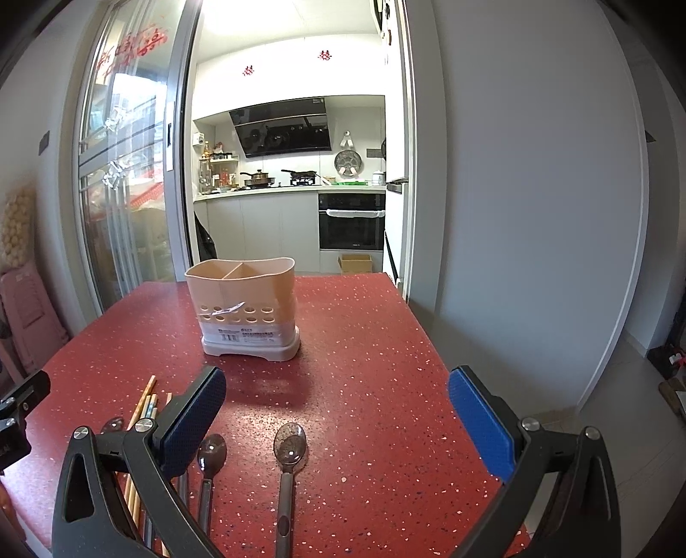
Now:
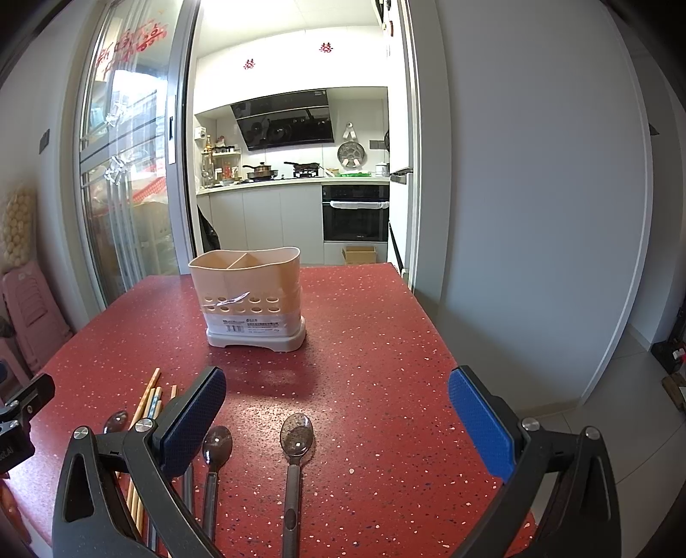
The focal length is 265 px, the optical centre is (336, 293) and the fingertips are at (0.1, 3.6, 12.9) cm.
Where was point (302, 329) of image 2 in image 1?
[296, 339]
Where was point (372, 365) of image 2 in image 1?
[366, 375]
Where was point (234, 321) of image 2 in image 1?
[230, 330]
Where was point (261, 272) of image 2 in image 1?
[257, 283]
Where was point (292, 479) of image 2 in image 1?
[286, 487]
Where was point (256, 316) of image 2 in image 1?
[251, 325]
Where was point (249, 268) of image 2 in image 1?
[245, 278]
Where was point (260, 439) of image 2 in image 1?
[254, 448]
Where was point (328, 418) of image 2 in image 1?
[321, 427]
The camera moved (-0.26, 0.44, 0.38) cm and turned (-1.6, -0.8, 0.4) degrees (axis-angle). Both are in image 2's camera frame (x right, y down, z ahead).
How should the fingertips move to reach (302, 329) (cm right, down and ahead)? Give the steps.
Same point in image 1: (296, 339)
Lens distortion: small
With the camera's turn undone = (296, 339) rotated by (1.6, 0.8, -0.4) degrees = (300, 332)
Disparity in y = 332 - 329 = 3 px, too small to triangulate
Depth ≈ 38.2 cm
Right of the camera = (x - centre x) * depth / focal length = (302 - 336) * 38.2 / 265 = -4.9 cm
Down from the camera = (y - centre y) * depth / focal length = (329 - 293) * 38.2 / 265 = 5.2 cm
Offset = (right, down, depth) - fingertips = (-4.9, 5.2, 38.2) - (0.1, 3.6, 12.9) = (-5.0, 1.6, 25.3) cm
If I closed now, would that point be between the fingertips? no
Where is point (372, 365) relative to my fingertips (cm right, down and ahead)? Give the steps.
Same point in image 1: (366, 375)
Lens distortion: small
With the camera's turn undone = (366, 375) rotated by (1.6, 0.8, -0.4) degrees = (370, 367)
Disparity in x = 370 - 372 = -2 px, too small to triangulate
Depth ≈ 33.4 cm
Right of the camera ≈ 4.7 cm
Down from the camera ≈ 9.3 cm
Offset = (right, down, depth) - fingertips = (4.7, 9.3, 33.4) - (0.1, 3.6, 12.9) = (4.6, 5.7, 20.5) cm
If I closed now, would that point be between the fingertips? no
